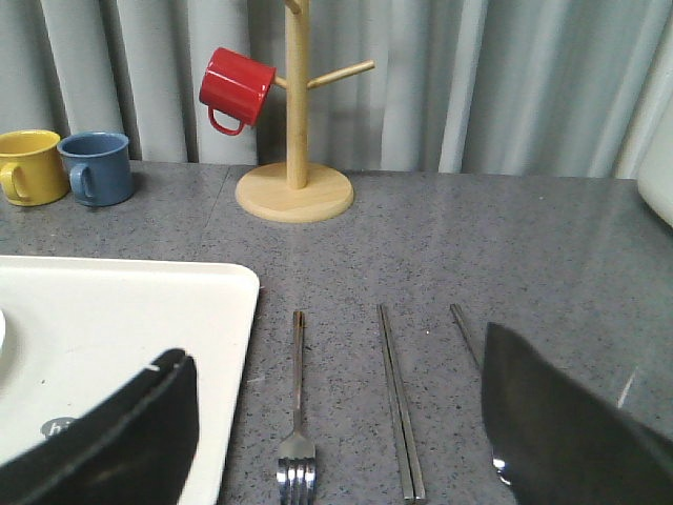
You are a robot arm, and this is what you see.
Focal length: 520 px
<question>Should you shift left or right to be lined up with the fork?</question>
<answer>left</answer>
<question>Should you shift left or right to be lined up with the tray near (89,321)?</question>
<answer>left</answer>
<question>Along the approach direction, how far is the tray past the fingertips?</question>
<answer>29.2 centimeters</answer>
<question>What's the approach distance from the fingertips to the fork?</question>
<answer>15.5 centimeters</answer>
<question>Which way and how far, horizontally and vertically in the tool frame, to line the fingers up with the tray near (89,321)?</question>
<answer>21.2 centimeters left / 14.9 centimeters down</answer>
